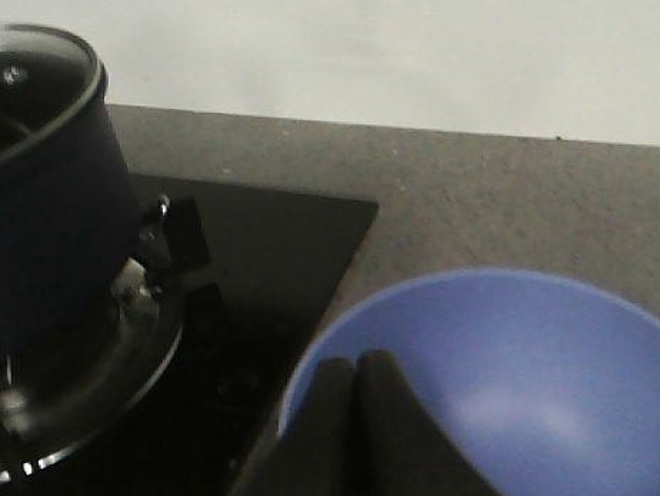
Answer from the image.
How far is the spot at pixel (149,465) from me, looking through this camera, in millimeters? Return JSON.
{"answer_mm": 315}
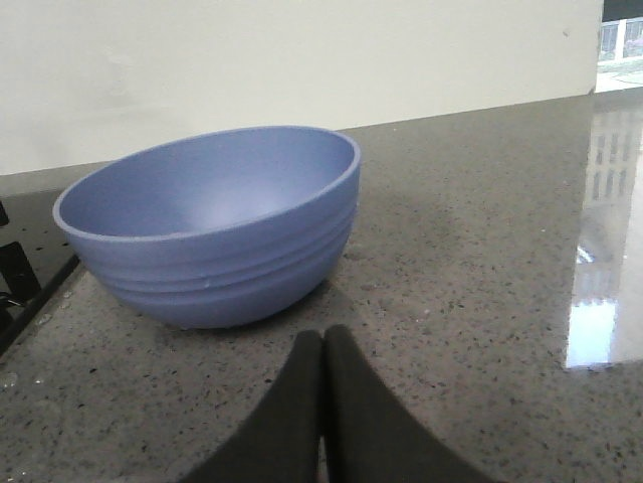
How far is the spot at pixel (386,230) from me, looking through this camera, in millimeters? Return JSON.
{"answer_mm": 323}
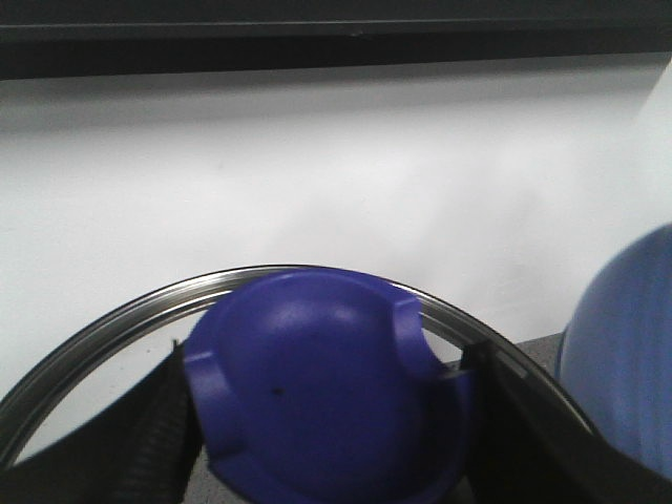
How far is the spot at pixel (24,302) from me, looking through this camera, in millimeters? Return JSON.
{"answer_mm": 327}
